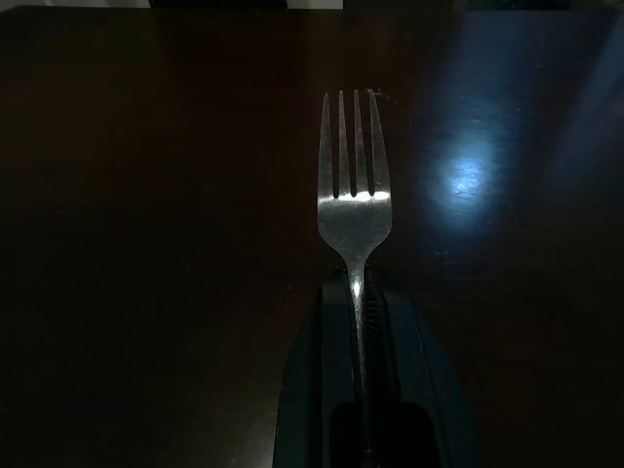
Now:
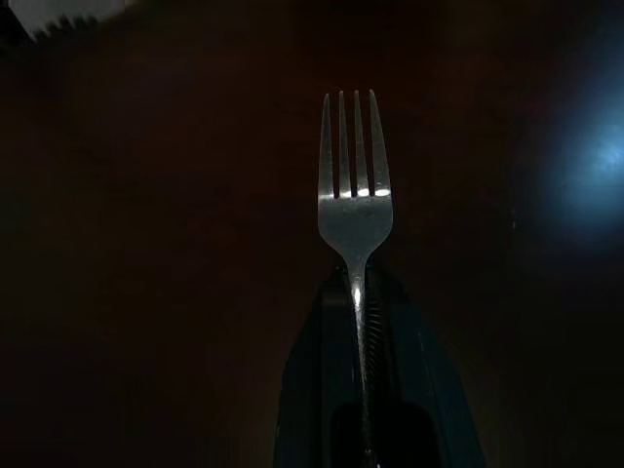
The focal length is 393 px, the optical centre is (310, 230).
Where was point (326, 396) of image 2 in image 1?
on the gripper
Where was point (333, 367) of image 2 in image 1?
on the gripper
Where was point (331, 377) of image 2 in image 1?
on the gripper
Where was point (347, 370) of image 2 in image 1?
on the gripper
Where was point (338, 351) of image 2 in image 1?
on the gripper
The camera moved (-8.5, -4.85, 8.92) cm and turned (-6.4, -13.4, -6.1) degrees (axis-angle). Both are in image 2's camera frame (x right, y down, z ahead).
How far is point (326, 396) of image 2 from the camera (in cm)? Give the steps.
Match in image 1: it moves with the camera, so can't triangulate
Depth by eye ~ 6.7 cm
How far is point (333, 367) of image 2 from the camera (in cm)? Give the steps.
Match in image 1: it moves with the camera, so can't triangulate
Depth by eye ~ 7.1 cm
